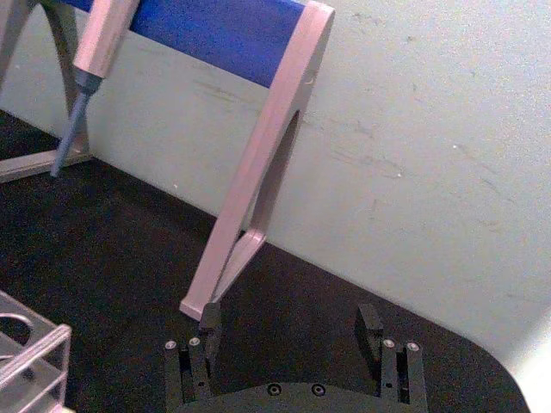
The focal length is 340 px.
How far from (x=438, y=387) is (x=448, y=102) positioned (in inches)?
11.42

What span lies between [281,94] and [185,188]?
266mm

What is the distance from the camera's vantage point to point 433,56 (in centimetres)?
34.1

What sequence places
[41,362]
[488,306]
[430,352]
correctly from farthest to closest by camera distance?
[488,306] > [430,352] > [41,362]

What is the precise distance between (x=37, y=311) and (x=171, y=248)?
5.62 inches

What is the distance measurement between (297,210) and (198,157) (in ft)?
0.501

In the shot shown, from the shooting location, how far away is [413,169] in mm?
383

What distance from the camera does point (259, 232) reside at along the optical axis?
1.419 feet

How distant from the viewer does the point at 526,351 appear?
1.357ft

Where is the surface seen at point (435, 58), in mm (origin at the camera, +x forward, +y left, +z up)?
(341, -164, 151)

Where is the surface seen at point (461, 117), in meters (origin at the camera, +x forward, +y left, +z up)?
(0.352, -0.196, 0.094)

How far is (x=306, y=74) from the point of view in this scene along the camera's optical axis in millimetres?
258

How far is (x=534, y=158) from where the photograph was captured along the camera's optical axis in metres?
0.346

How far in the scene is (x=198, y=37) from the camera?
0.908ft

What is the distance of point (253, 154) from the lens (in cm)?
27.2

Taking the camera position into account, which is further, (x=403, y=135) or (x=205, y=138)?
(x=205, y=138)

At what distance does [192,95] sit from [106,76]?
156 mm

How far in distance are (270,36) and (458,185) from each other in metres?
0.260

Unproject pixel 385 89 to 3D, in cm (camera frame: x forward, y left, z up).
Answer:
(36.4, -12.0, 12.7)

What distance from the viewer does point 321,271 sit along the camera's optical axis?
0.442m

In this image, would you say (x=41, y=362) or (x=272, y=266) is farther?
(x=272, y=266)

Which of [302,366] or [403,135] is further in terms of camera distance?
[403,135]

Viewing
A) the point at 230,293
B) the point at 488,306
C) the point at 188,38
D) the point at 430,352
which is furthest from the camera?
the point at 488,306
